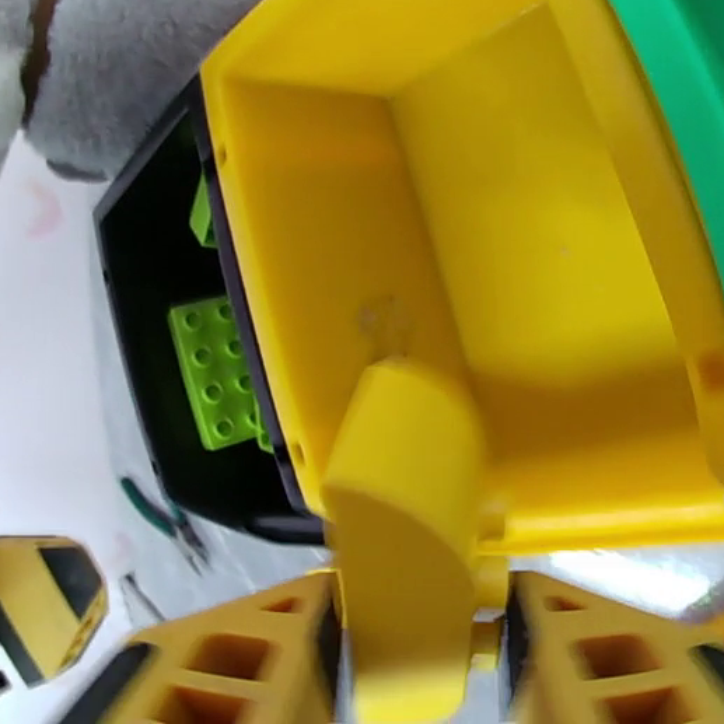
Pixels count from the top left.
(1) Could the gripper sweep through the whole left half of the photo and hit the plush husky at (x=123, y=27)?
Solution: yes
(2) Should a person facing the camera turn left to look at the plush husky at (x=123, y=27)?
Solution: no
(3) Suppose a depth sensor read the plush husky at (x=123, y=27) as exactly as far away as the yellow brick at (x=404, y=502), and the reading for the yellow brick at (x=404, y=502) was accurate. Was the reading for the plush husky at (x=123, y=27) too high or too low?
Solution: too low
